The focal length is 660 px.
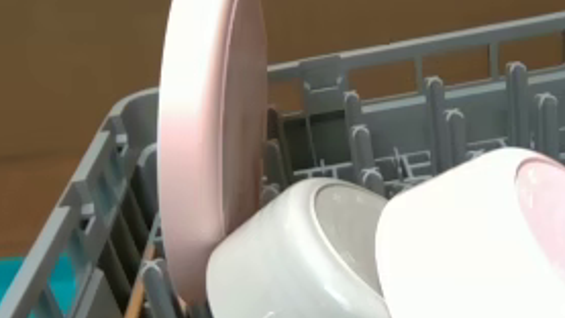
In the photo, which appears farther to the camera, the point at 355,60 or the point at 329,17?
the point at 329,17

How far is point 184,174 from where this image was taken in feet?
0.86

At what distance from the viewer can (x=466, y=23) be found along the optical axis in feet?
1.87

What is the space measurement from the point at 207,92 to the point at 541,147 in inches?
10.70

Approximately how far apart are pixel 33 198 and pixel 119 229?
0.22m

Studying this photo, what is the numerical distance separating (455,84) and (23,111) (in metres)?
0.42

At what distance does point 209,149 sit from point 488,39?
26.9 centimetres

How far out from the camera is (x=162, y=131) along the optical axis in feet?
0.86

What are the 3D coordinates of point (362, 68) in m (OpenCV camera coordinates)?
(0.055, -0.064, 0.468)

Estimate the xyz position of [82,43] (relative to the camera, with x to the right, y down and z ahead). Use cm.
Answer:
(-18.9, -10.9, 61.3)

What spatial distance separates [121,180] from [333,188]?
8.12 inches

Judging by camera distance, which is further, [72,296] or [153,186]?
[153,186]

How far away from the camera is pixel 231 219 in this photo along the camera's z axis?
11.19 inches

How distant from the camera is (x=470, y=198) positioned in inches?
8.90

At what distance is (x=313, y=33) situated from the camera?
1.924 ft

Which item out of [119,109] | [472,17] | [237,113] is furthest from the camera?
[472,17]

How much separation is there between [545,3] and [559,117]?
0.478ft

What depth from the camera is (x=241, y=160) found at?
307 millimetres

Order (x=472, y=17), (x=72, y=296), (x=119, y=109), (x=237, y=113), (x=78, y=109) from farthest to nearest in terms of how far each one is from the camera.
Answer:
1. (x=78, y=109)
2. (x=472, y=17)
3. (x=119, y=109)
4. (x=72, y=296)
5. (x=237, y=113)

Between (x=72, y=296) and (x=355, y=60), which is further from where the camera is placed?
(x=355, y=60)

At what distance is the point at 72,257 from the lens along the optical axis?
34.1cm

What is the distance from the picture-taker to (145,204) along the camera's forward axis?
0.47 meters

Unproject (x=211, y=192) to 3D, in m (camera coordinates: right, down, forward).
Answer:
(-0.029, 0.013, 0.266)
